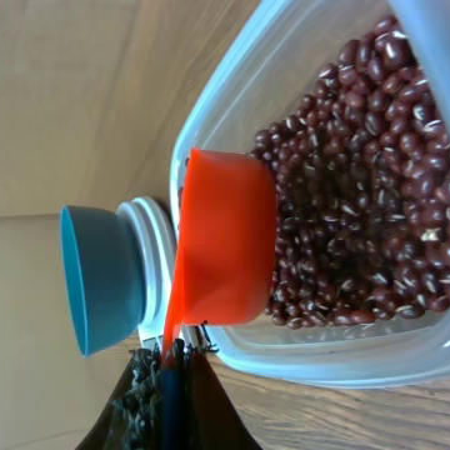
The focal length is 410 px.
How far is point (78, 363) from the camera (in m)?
1.18
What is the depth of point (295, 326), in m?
0.18
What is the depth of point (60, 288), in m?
1.20
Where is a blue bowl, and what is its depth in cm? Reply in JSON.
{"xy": [103, 266], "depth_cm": 38.2}
